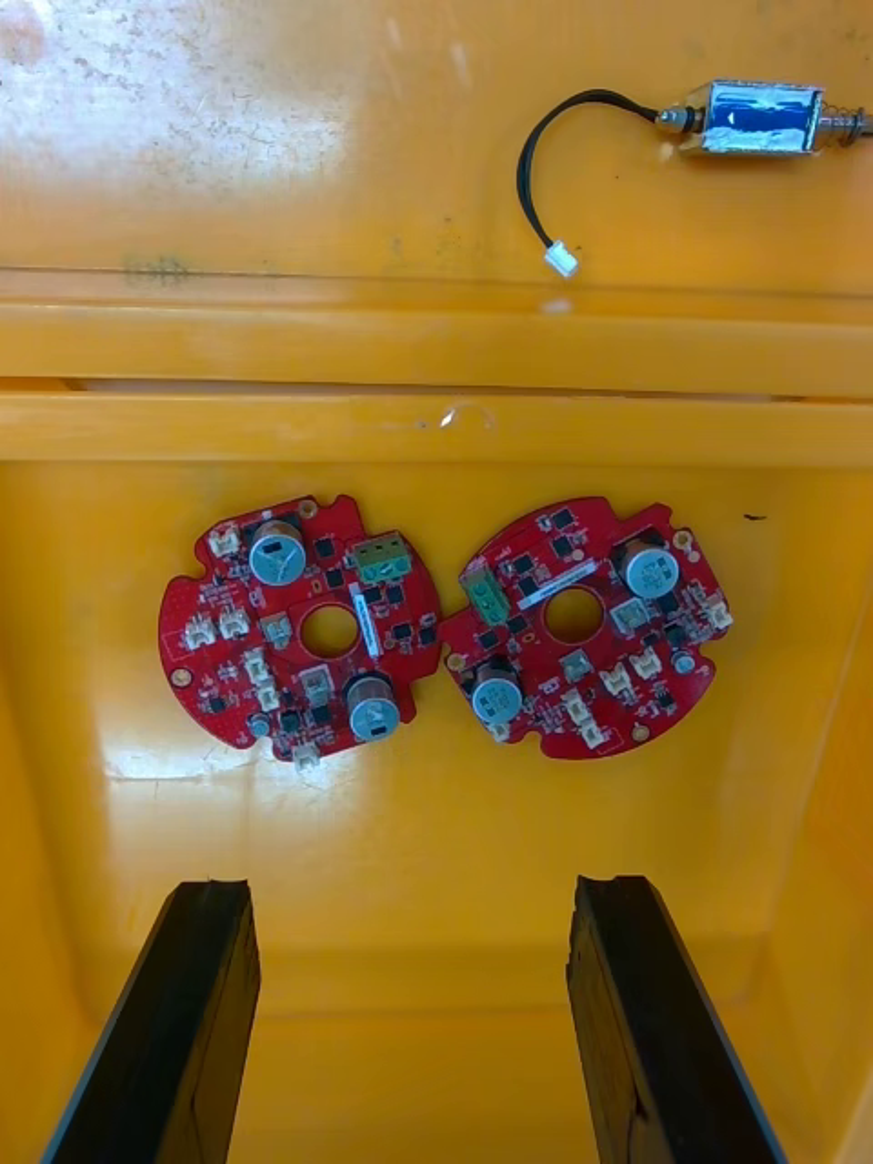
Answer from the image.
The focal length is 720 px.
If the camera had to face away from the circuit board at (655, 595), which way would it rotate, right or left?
Left

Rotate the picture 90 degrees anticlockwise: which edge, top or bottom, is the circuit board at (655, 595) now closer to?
Top

